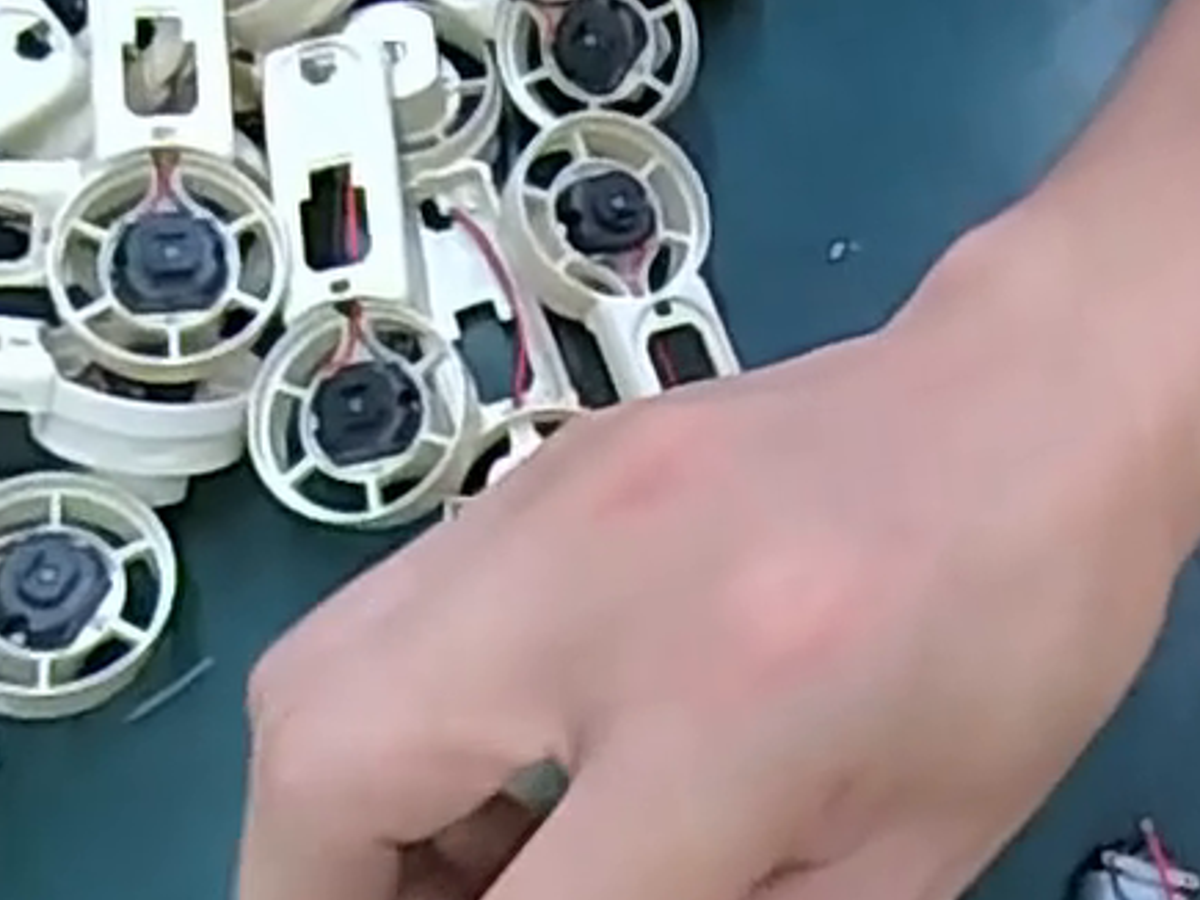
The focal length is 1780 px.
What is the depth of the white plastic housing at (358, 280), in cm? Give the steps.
Edges: (373, 47), (351, 531)
True size ≈ 9.2 cm
Size in the image = sqrt((373 - 351)^2 + (531 - 47)^2) = 484 px
Distance from the camera = focal length * true size / size in the image = 1780 * 9.2 / 484 = 33.8 cm
